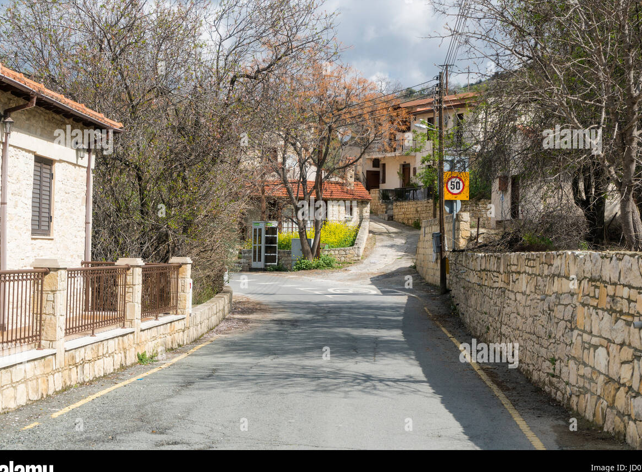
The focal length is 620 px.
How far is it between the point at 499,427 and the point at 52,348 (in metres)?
5.79

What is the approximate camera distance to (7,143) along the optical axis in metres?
10.7

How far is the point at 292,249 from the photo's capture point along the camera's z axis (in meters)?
37.7

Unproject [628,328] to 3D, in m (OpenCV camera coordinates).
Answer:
(3.06, 0.92, 6.12)

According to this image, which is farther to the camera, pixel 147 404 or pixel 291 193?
pixel 291 193

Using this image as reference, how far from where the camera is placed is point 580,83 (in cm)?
1256

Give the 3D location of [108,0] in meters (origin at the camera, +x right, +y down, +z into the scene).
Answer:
(-5.40, -5.98, 15.75)

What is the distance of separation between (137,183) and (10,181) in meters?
4.91

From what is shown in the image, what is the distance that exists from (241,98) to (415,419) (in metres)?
11.8

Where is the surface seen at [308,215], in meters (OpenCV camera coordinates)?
(-0.77, -1.27, 38.70)

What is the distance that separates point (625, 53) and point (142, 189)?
36.3 ft

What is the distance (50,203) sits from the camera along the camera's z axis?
12.4 m

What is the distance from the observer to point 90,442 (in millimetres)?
6019

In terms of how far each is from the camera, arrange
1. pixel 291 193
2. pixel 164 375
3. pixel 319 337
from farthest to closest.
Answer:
pixel 291 193, pixel 319 337, pixel 164 375

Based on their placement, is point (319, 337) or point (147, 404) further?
point (319, 337)

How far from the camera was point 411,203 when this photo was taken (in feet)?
156

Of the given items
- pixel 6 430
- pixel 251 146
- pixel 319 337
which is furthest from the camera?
pixel 251 146

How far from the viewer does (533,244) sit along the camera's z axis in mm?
15440

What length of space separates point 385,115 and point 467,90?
2478 centimetres

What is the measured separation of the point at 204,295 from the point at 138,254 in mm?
2714

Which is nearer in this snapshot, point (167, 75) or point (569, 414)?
point (569, 414)

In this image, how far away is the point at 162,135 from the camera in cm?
1588

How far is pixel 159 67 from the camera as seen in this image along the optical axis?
1625cm
